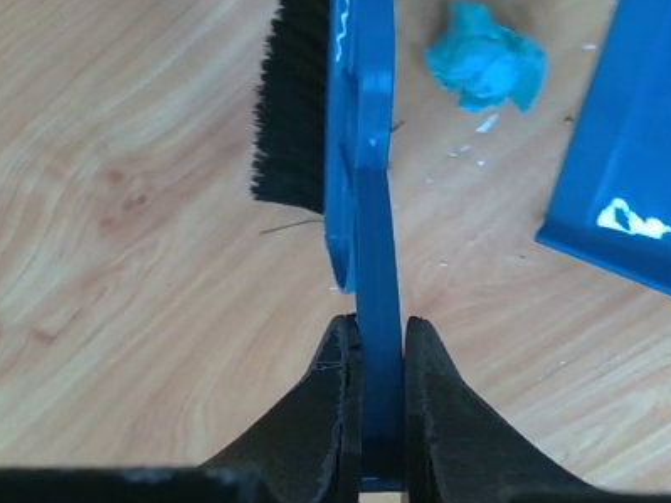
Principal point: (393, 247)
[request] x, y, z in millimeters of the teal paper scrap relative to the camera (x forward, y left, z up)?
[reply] (201, -25, 52)
